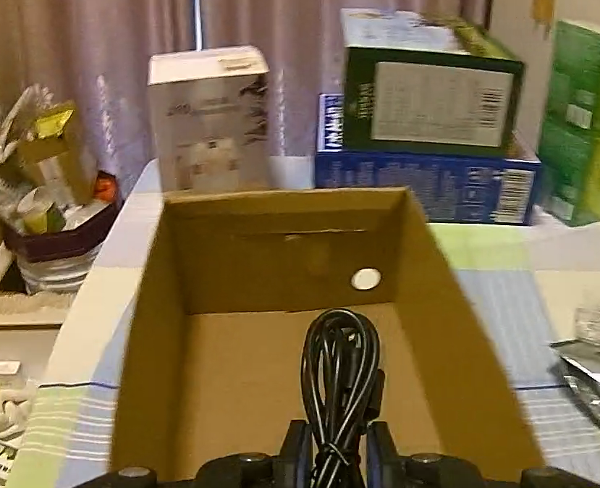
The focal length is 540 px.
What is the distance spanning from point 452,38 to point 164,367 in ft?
1.637

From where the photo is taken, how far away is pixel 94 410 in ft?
1.377

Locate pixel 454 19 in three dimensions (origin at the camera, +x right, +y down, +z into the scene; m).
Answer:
(0.218, -0.333, 0.721)

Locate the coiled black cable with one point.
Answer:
[341,394]

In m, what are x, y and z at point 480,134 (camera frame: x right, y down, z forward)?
(0.208, -0.132, 0.600)

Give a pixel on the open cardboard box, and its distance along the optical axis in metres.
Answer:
(240, 250), 0.483 metres

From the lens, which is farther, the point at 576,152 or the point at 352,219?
the point at 576,152

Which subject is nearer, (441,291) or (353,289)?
(441,291)

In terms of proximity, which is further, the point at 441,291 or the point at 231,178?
the point at 231,178

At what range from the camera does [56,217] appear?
1.095 m

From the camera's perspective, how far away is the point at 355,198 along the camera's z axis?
18.19 inches

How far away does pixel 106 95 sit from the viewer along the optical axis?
5.234 feet

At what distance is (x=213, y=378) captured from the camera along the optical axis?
452mm

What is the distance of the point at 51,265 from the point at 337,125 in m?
0.781

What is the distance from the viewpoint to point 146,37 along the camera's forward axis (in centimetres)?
153.2

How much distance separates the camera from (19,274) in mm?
1194

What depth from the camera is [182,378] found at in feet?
1.474

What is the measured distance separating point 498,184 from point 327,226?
0.276 m

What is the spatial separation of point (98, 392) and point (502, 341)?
378 millimetres
